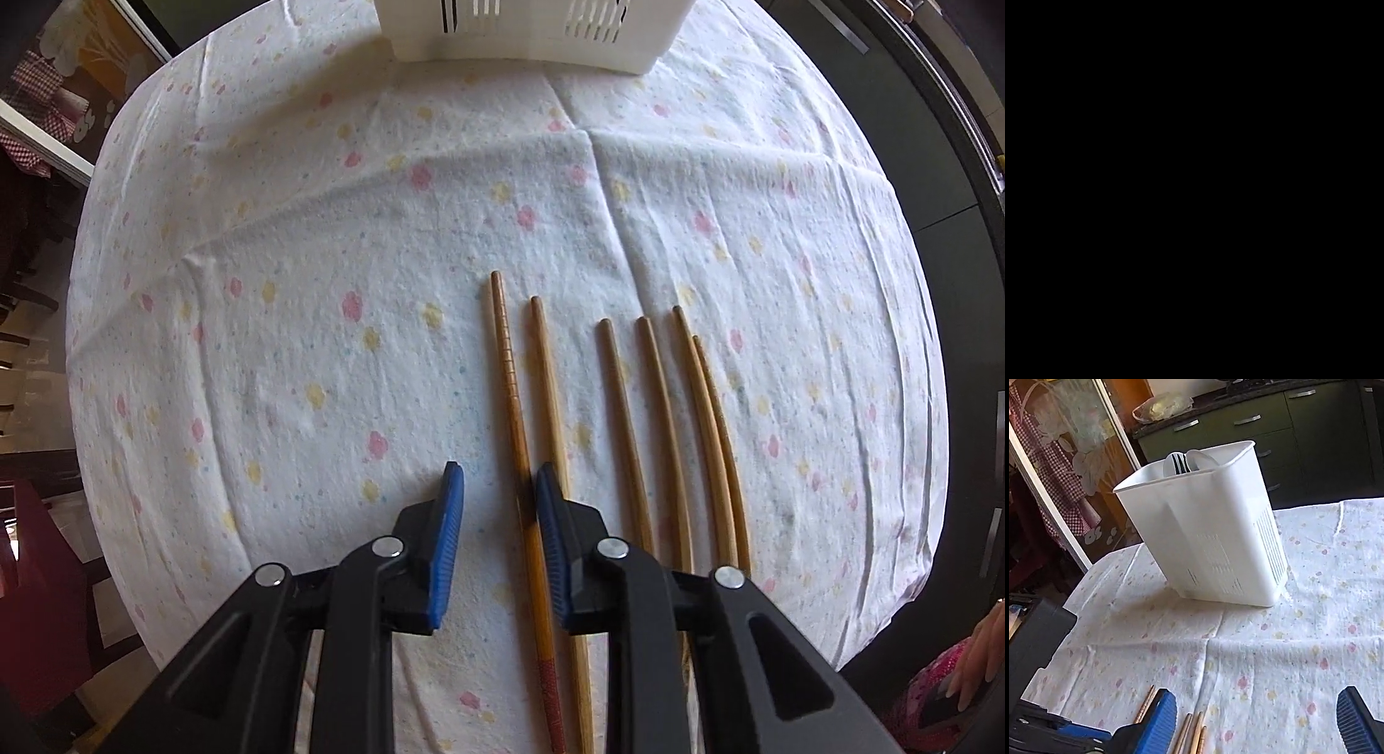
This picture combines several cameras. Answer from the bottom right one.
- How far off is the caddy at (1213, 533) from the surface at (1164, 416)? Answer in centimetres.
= 173.3
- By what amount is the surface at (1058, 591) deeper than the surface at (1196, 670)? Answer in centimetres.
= 213.6
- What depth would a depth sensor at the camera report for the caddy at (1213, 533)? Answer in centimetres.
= 28.8
